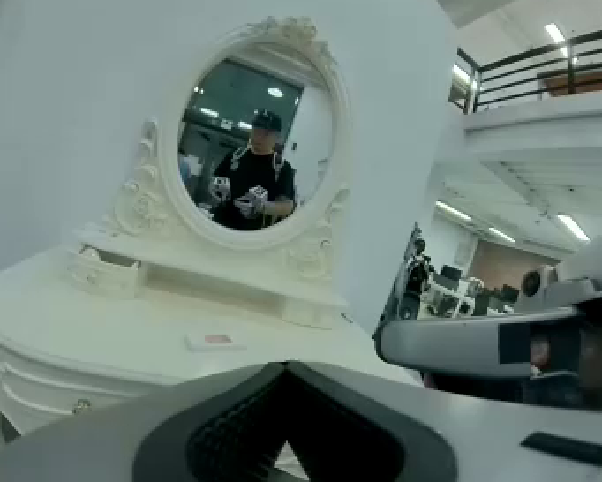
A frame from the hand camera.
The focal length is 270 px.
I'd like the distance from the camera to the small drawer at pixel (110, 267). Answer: around 48.6 centimeters
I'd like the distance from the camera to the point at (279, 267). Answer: around 81.3 centimeters
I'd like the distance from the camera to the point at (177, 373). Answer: around 37.1 centimeters
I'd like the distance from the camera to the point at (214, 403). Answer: around 7.3 centimeters
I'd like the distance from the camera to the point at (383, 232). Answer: around 93.8 centimeters
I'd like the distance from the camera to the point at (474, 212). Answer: around 456.5 centimeters
